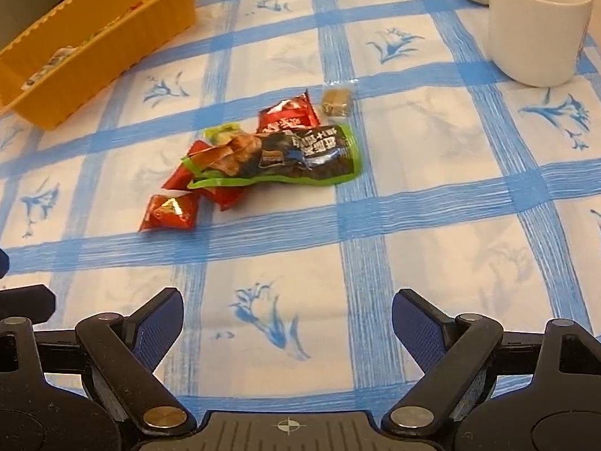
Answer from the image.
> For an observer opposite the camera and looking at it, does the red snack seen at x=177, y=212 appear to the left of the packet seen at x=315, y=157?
no
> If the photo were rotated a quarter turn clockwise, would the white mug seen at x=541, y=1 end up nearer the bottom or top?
bottom
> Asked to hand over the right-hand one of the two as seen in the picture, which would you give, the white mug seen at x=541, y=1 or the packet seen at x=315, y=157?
the white mug
